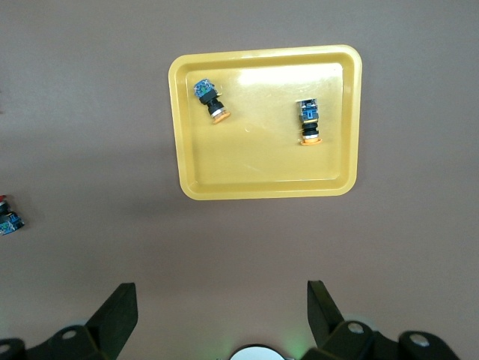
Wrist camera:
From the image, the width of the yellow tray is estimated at 32.8 cm.
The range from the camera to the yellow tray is 56.3 cm.
